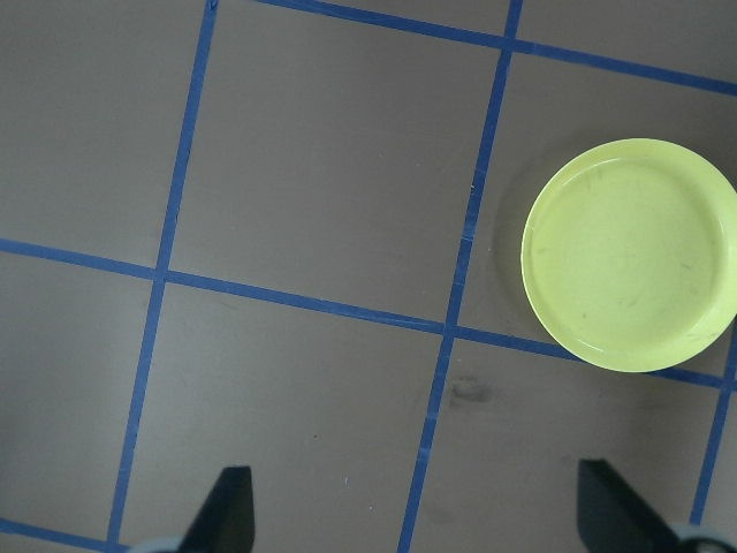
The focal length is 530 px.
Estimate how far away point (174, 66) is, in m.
0.432
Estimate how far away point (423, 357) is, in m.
0.444
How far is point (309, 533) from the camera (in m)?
0.451
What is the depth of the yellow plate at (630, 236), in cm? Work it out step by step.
Real size ≈ 18.6 cm
Opposite edges: (629, 139), (629, 371)
Size in pixels = 371 - 139 = 232 px
Depth = focal length * real size / size in pixels = 530 * 18.6 / 232 = 42.5 cm
